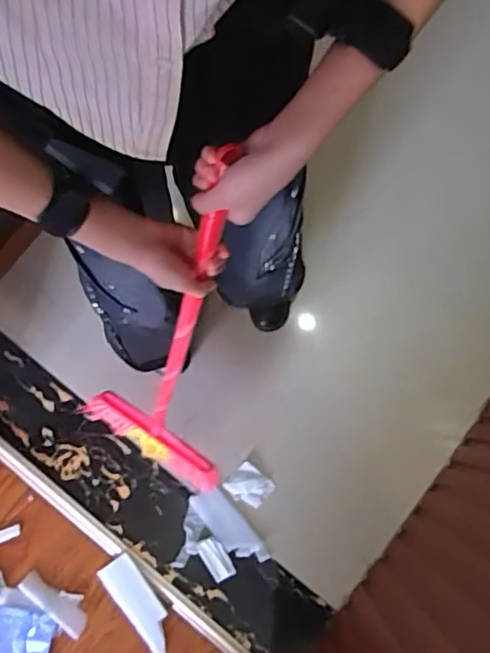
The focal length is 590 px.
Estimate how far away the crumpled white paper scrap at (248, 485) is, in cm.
141.3
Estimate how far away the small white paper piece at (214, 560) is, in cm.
138.6
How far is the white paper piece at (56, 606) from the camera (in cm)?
138.1
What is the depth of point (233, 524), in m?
1.395
